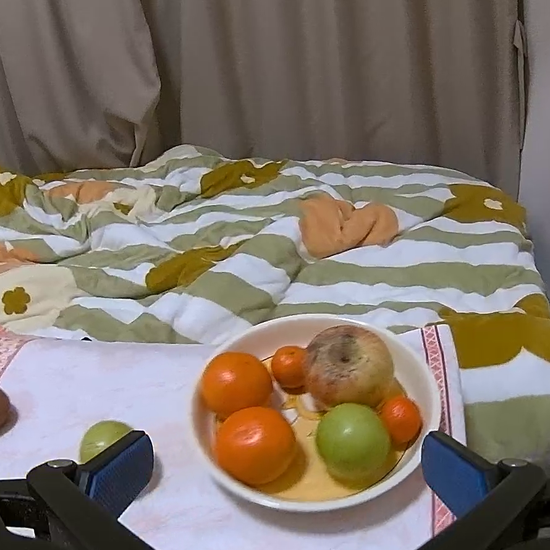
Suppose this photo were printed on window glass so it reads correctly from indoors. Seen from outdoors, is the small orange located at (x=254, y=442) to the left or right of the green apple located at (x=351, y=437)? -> right
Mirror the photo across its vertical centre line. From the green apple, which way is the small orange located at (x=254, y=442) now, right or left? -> right
